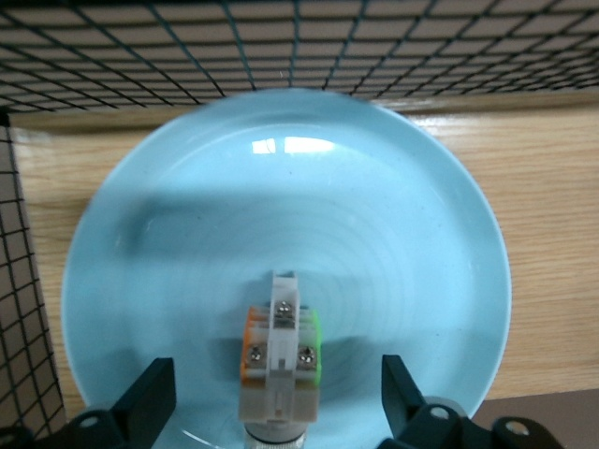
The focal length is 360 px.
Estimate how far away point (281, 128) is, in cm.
14.8
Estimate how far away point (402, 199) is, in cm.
16.1
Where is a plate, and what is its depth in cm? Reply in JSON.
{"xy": [169, 242], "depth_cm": 15.7}
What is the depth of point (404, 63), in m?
0.109
